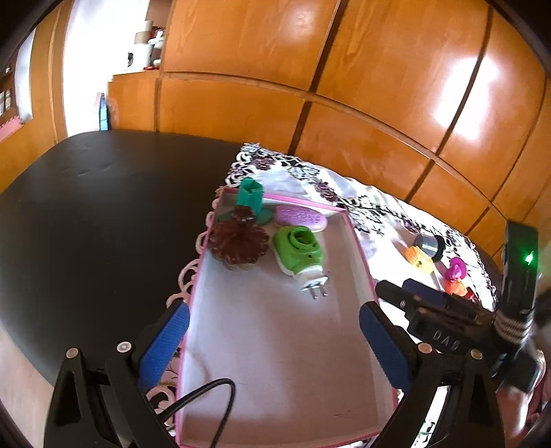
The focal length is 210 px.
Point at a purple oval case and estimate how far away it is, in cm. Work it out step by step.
Pixel: (301, 218)
Endpoints: (274, 213), (326, 222)
Size in pixels = √((326 - 274)² + (222 - 213)²) = 53 px
Physical size ≈ 7.5 cm
Depth = focal length · physical size / size in pixels = 210 · 7.5 / 53 = 29.7 cm
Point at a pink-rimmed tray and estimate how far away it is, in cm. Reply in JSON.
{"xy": [365, 272], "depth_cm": 24.0}
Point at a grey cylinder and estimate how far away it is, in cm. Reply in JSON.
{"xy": [429, 245], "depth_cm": 32.6}
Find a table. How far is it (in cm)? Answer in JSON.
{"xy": [96, 214], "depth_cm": 23.5}
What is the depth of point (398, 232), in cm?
37.7
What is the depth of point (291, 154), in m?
0.512
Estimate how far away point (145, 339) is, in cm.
6.8
